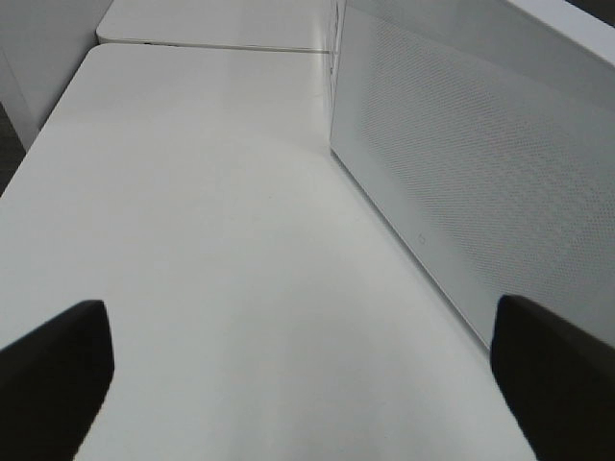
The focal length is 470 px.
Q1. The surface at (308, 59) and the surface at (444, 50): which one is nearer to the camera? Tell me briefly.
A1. The closer one is the surface at (444, 50).

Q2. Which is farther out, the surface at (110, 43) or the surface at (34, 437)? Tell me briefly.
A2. I think the surface at (110, 43).

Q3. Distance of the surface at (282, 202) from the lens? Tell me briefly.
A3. I'd estimate 466 mm.

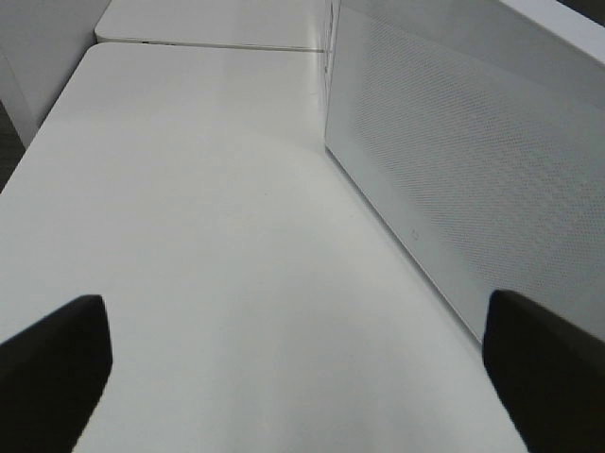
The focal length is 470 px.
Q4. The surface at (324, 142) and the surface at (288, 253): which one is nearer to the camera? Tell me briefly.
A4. The closer one is the surface at (288, 253).

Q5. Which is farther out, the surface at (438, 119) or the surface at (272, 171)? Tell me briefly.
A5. I think the surface at (272, 171).

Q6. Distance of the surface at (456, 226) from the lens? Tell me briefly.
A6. I'd estimate 359 mm.

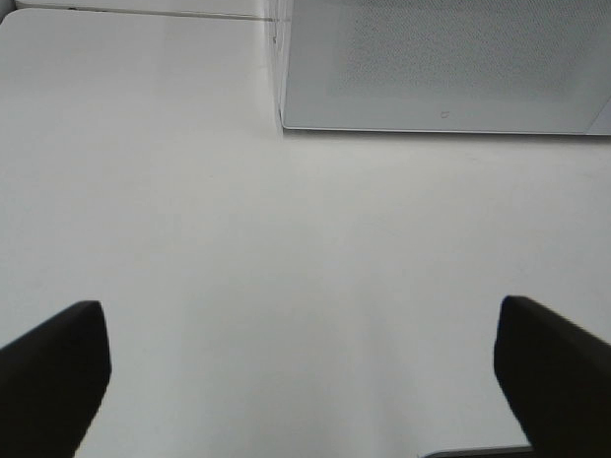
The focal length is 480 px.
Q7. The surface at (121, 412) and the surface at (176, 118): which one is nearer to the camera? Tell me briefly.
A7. The closer one is the surface at (121, 412).

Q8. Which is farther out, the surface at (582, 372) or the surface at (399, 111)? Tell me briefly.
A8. I think the surface at (399, 111).

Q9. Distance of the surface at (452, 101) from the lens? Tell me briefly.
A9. I'd estimate 504 mm.

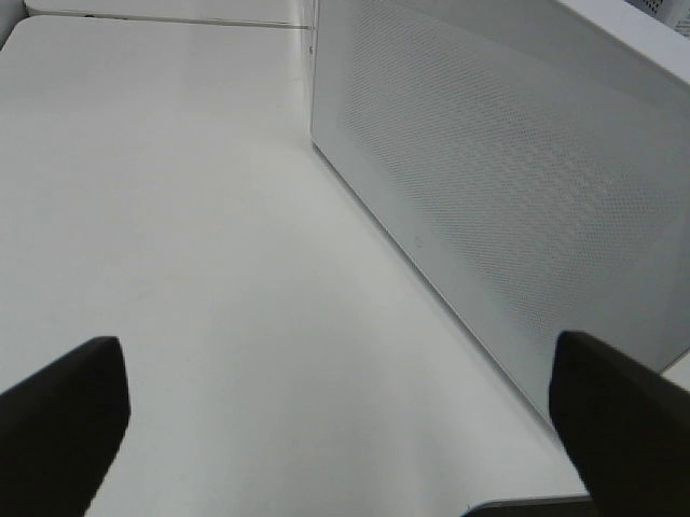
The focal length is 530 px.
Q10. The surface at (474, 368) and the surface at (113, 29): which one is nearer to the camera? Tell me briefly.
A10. The closer one is the surface at (474, 368).

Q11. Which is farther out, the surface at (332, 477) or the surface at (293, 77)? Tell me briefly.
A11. I think the surface at (293, 77).

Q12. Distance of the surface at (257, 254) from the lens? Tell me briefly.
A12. I'd estimate 443 mm.

